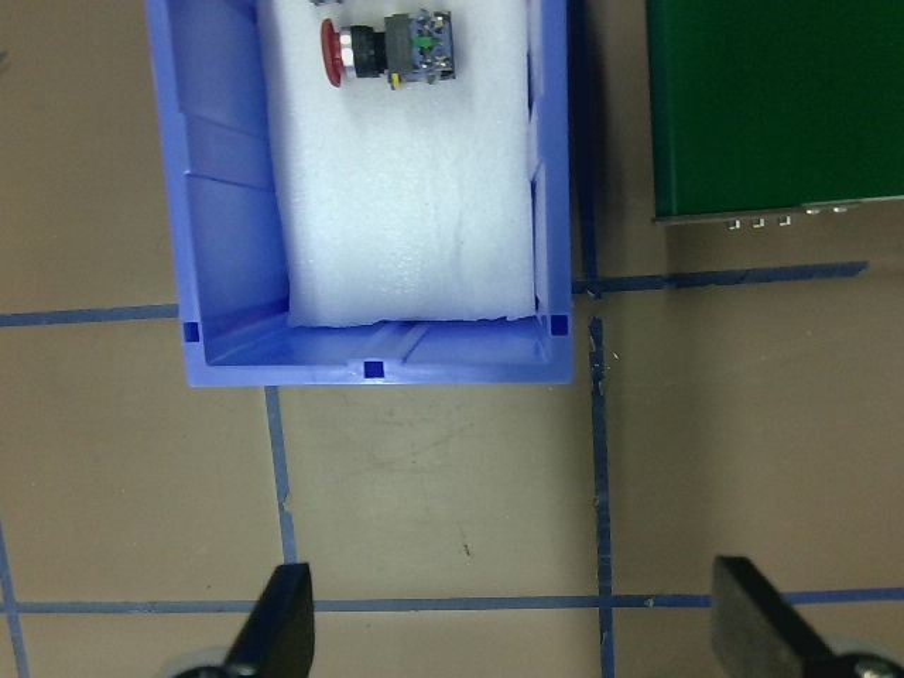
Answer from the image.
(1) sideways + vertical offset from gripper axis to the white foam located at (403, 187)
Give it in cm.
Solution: 4.9 cm left, 12.7 cm up
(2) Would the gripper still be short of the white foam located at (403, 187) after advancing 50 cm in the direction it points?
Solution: no
